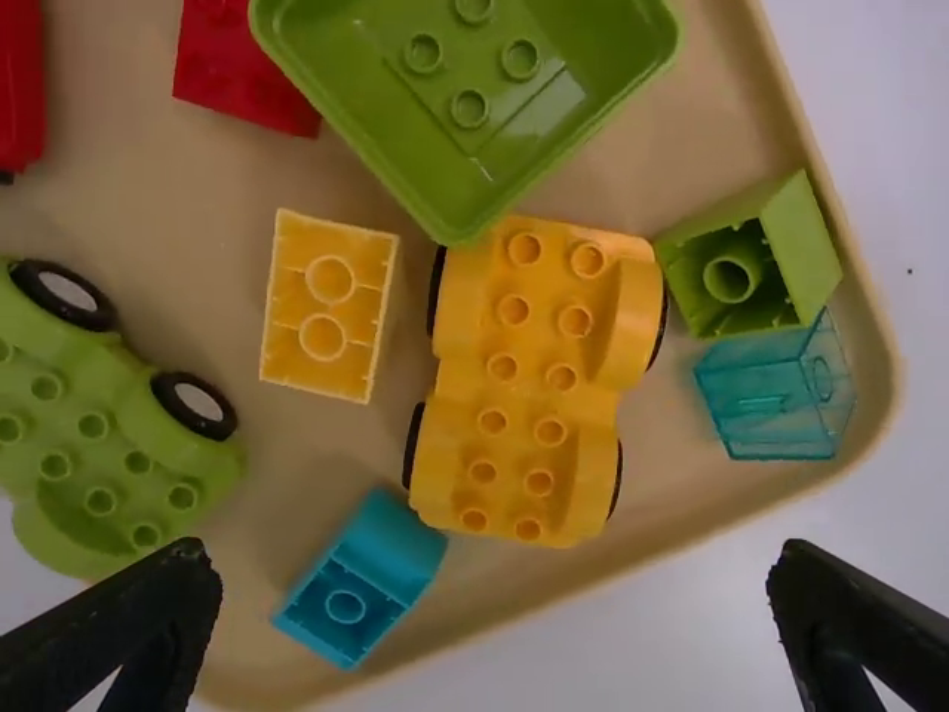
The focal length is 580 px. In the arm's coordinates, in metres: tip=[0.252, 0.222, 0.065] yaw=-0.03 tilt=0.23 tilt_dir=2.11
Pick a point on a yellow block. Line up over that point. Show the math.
Yellow block: pixel (325, 304)
Going straight down, the gripper lands at: (521, 415)
Error right in the image ≈ -0.054 m
Error up in the image ≈ 0.031 m
Image right, in the arm's axes = (cos(yaw), sin(yaw)) = (cos(-0.03), sin(-0.03)) = (1.000, -0.030)
Image up, in the arm's axes = (-sin(yaw), cos(yaw)) = (0.030, 1.000)
Move = error right × image right + error up × image up = -0.054 × (1.000, -0.030) + 0.031 × (0.030, 1.000) = (-0.053, 0.033) m
Goal = tip + move = (0.252, 0.222) + (-0.053, 0.033) = (0.199, 0.255) m
Length of the move = √((-0.053)² + 0.033²) = 0.062 m
Already lined up (within 0.02 m)? 0.062 ≥ 0.02, so no
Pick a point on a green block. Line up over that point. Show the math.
Green block: pixel (751, 267)
Going straight down, the gripper lands at: (521, 415)
Error right in the image ≈ 0.058 m
Error up in the image ≈ 0.042 m
Image right, in the arm's axes = (cos(yaw), sin(yaw)) = (cos(-0.03), sin(-0.03)) = (1.000, -0.030)
Image up, in the arm's axes = (-sin(yaw), cos(yaw)) = (0.030, 1.000)
Move = error right × image right + error up × image up = 0.058 × (1.000, -0.030) + 0.042 × (0.030, 1.000) = (0.059, 0.040) m
Goal = tip + move = (0.252, 0.222) + (0.059, 0.040) = (0.311, 0.262) m
Length of the move = √(0.059² + 0.040²) = 0.071 m
Already lined up (within 0.02 m)? 0.071 ≥ 0.02, so no
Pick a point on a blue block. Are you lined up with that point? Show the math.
Blue block: pixel (356, 580)
Going straight down, the gripper lands at: (521, 415)
Error right in the image ≈ -0.052 m
Error up in the image ≈ -0.059 m
Image right, in the arm's axes = (cos(yaw), sin(yaw)) = (cos(-0.03), sin(-0.03)) = (1.000, -0.030)
Image up, in the arm's axes = (-sin(yaw), cos(yaw)) = (0.030, 1.000)
Move = error right × image right + error up × image up = -0.052 × (1.000, -0.030) + (-0.059) × (0.030, 1.000) = (-0.054, -0.057) m
Goal = tip + move = (0.252, 0.222) + (-0.054, -0.057) = (0.198, 0.165) m
Length of the move = √((-0.054)² + (-0.057)²) = 0.079 m
Lined up (within 0.02 m)? 0.079 ≥ 0.02, so no
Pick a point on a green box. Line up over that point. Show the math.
Green box: pixel (458, 150)
Going straight down, the gripper lands at: (521, 415)
Error right in the image ≈ -0.016 m
Error up in the image ≈ 0.071 m
Image right, in the arm's axes = (cos(yaw), sin(yaw)) = (cos(-0.03), sin(-0.03)) = (1.000, -0.030)
Image up, in the arm's axes = (-sin(yaw), cos(yaw)) = (0.030, 1.000)
Move = error right × image right + error up × image up = -0.016 × (1.000, -0.030) + 0.071 × (0.030, 1.000) = (-0.014, 0.071) m
Goal = tip + move = (0.252, 0.222) + (-0.014, 0.071) = (0.238, 0.293) m
Length of the move = √((-0.014)² + 0.071²) = 0.072 m
Already lined up (within 0.02 m)? 0.072 ≥ 0.02, so no
